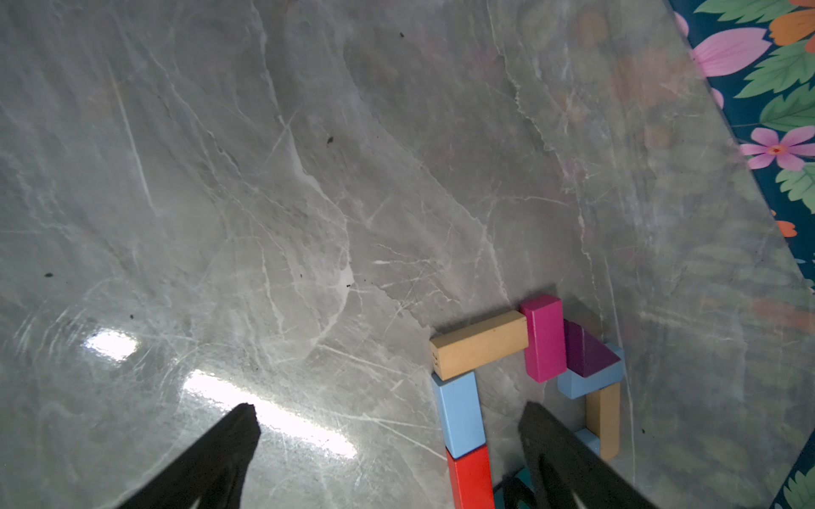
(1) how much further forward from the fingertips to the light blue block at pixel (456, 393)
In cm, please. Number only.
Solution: 8.0
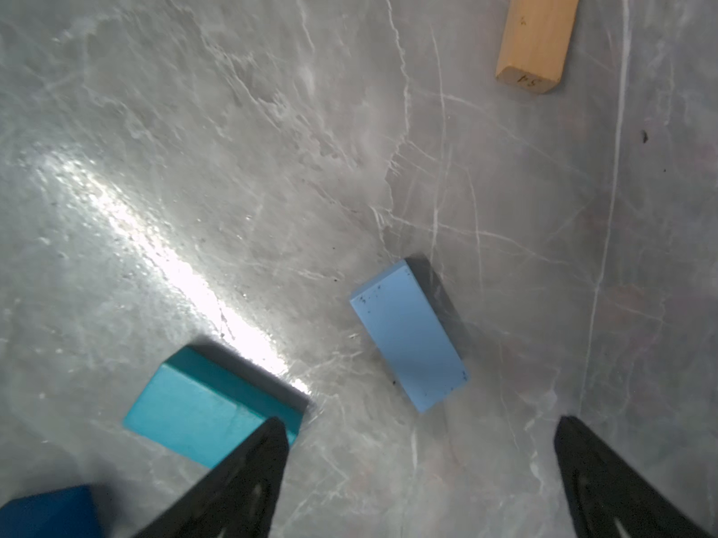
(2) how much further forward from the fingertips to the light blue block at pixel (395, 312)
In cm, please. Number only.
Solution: 4.7
